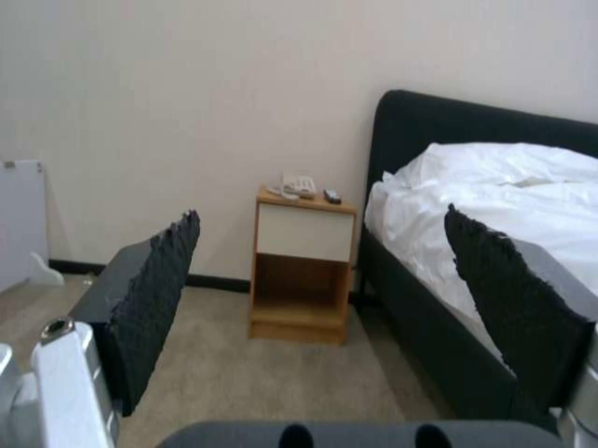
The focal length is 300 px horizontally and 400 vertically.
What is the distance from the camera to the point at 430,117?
4.729 feet

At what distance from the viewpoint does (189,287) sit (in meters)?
1.52

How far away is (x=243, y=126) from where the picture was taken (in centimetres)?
143.5

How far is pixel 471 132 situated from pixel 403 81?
38.2 centimetres

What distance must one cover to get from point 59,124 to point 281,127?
1010mm

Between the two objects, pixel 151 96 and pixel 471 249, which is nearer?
pixel 471 249

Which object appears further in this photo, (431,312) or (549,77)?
(549,77)

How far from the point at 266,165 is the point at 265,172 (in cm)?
2.9

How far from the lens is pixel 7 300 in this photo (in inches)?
47.70

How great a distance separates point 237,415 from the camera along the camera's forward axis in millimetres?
902

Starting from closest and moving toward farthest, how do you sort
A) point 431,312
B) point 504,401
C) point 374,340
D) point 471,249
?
point 471,249 → point 504,401 → point 431,312 → point 374,340

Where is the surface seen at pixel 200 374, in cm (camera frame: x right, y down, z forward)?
(-33.8, 39.0, 102.5)

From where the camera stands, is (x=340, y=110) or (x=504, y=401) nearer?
(x=504, y=401)

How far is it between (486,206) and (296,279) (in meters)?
0.91

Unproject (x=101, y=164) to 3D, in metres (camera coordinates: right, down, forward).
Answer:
(-0.931, -0.202, 1.415)

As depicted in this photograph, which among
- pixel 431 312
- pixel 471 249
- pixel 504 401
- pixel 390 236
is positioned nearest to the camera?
pixel 471 249

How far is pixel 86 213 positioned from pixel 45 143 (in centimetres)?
28.5

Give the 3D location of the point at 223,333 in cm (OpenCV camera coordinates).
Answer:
(-31.9, 34.6, 125.4)

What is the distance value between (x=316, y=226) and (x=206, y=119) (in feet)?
2.20

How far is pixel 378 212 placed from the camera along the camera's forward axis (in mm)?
1302

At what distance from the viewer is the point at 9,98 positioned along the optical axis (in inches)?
52.87

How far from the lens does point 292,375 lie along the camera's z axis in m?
1.11

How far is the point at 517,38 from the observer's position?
1.47m
